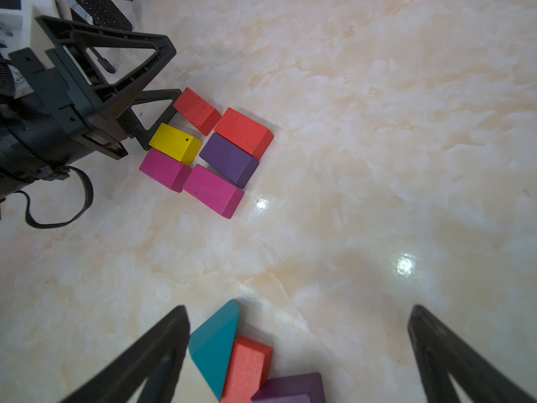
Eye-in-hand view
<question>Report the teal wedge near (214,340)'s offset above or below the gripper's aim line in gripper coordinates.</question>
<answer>Down 7.2 centimetres</answer>
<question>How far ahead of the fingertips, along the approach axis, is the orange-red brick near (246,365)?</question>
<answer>Roughly 3.2 centimetres</answer>
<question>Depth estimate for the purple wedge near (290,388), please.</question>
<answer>Roughly 14.6 centimetres</answer>
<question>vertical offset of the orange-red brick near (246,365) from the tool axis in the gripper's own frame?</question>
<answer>Down 9.0 centimetres</answer>
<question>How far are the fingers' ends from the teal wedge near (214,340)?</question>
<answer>Roughly 10.2 centimetres</answer>
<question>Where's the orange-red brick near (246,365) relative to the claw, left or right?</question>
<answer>Left</answer>
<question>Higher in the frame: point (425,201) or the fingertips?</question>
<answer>Point (425,201)</answer>
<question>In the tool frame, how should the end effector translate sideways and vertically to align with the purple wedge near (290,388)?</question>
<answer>Left 0.6 centimetres / down 8.3 centimetres</answer>
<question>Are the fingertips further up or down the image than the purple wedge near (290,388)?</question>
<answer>Up</answer>
